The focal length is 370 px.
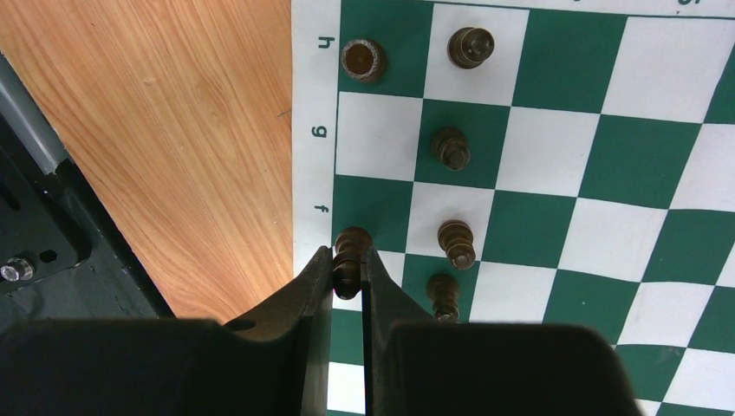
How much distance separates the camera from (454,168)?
0.14 meters

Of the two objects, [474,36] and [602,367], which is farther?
[474,36]

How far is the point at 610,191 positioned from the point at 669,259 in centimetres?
4.7

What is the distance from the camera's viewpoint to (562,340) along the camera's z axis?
0.03 m

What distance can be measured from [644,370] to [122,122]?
293 millimetres

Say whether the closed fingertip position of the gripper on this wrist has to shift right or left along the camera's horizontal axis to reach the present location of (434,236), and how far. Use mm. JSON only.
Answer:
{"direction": "right", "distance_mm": 40}

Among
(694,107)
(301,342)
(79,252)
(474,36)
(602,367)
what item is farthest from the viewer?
(79,252)

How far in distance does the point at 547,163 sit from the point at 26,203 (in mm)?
253

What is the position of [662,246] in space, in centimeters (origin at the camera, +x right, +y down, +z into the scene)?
(13.8, 1.9, 17.1)

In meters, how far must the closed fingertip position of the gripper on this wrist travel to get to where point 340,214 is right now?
0.04

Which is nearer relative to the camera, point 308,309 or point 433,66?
point 308,309

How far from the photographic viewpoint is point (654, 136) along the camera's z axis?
0.15 m

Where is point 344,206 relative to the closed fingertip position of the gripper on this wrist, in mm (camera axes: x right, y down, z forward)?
(-3, -19, 31)

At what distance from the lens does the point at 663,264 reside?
0.17 m

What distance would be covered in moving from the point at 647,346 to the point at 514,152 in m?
0.13

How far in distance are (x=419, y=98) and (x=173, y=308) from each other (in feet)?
0.58

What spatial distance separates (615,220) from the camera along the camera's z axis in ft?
0.55

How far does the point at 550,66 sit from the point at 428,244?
0.306ft

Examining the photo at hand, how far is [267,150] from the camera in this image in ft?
0.57

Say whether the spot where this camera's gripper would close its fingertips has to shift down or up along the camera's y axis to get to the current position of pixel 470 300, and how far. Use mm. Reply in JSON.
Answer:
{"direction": "down", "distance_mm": 29}

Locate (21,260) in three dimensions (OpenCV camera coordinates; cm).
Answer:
(-18.4, 2.9, 19.9)

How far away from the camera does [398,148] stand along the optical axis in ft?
0.55

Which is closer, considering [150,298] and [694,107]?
[694,107]

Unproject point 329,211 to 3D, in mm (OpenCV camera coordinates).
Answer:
(-17, 3, 182)

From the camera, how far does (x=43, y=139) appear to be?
185 mm

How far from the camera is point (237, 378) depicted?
0.04 m

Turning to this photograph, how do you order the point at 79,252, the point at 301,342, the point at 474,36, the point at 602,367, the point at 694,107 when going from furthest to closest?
the point at 79,252 → the point at 694,107 → the point at 474,36 → the point at 301,342 → the point at 602,367
